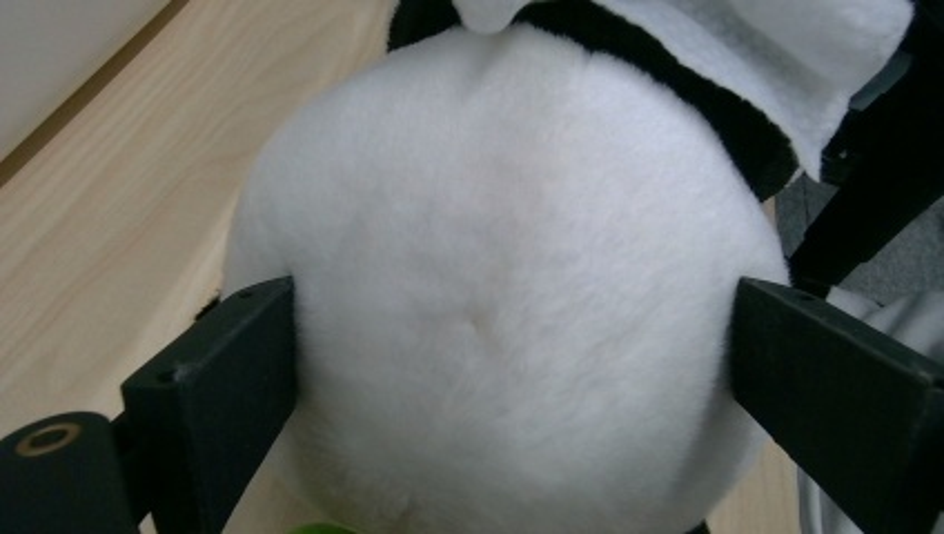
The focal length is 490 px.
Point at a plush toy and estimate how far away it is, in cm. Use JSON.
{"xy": [499, 205], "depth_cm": 7.3}
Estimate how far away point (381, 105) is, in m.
0.084
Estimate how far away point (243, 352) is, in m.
0.069
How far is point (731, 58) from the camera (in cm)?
9.8
